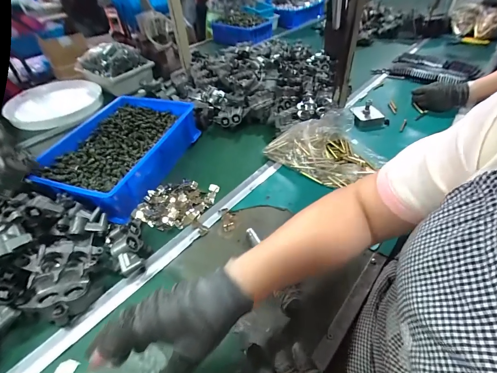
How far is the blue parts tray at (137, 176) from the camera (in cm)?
66.3
